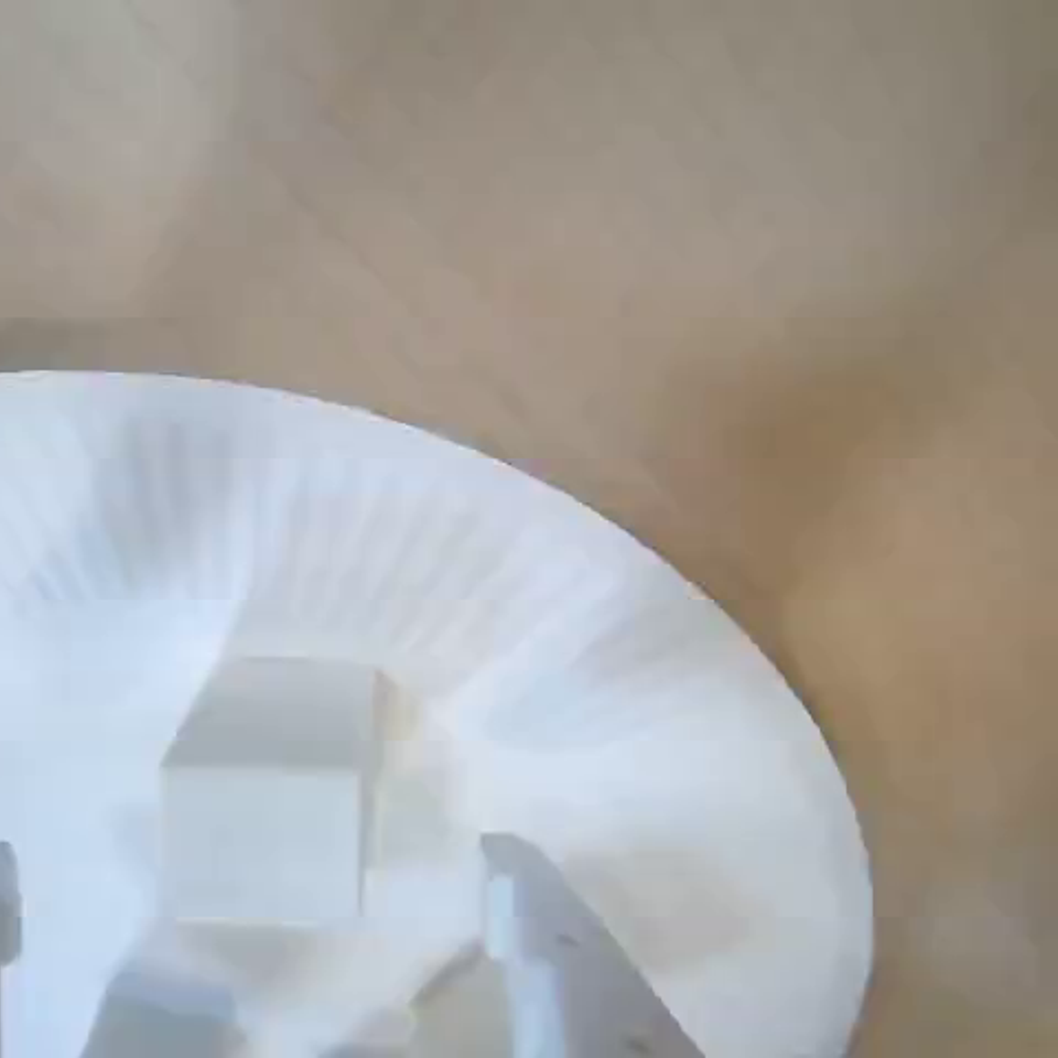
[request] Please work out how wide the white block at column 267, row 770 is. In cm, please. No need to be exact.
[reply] Roughly 2 centimetres
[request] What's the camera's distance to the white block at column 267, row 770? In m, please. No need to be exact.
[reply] Roughly 0.12 metres
